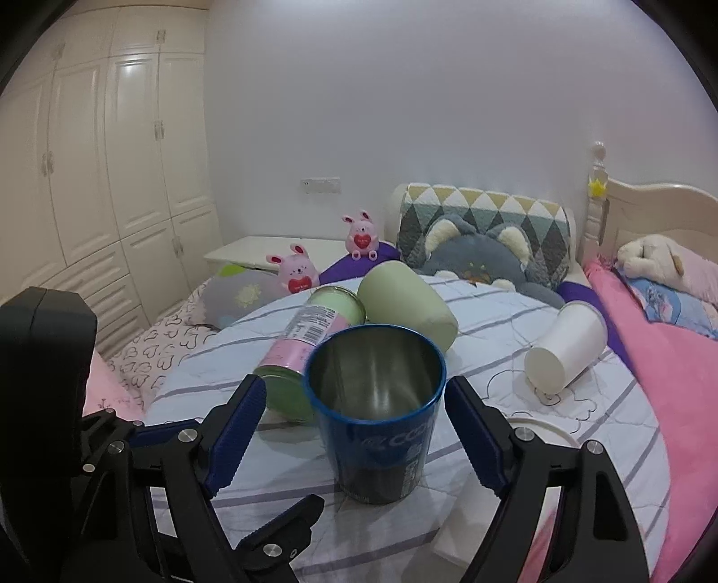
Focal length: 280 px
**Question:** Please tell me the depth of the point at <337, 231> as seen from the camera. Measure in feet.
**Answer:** 4.6

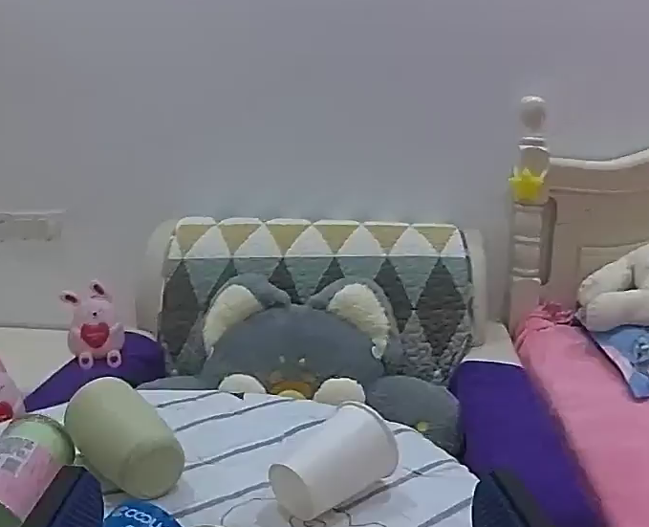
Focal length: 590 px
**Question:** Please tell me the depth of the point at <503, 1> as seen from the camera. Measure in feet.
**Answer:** 4.0

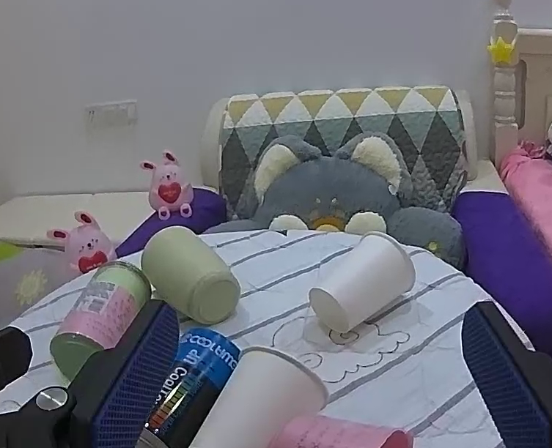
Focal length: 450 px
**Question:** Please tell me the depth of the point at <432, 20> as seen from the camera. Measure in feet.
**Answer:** 3.7

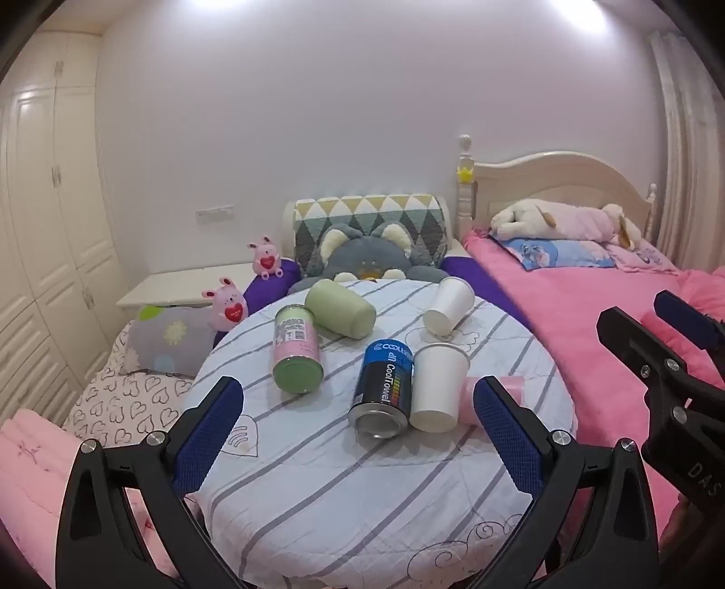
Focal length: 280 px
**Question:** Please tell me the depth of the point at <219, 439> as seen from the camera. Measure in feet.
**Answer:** 0.3

